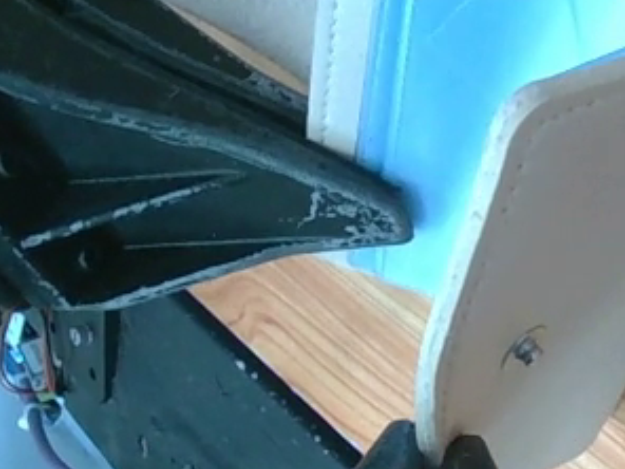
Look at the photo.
What's the depth of the point at (264, 246) in this frame? Use centimetres. Reply in plain English.
=> The point at (264, 246) sits about 20.2 cm away.
Out of the point at (444, 360) and the point at (224, 294), which one is the farther away? Reply in plain English.
=> That would be the point at (224, 294).
The point at (417, 237) to the point at (237, 108), how far? Use centimetres. Reply in plain English.
=> The distance is about 4.5 cm.
What distance separates the point at (417, 237) from the camera? Use centimetres. Reply in plain English.
=> I'd say 19.3 cm.
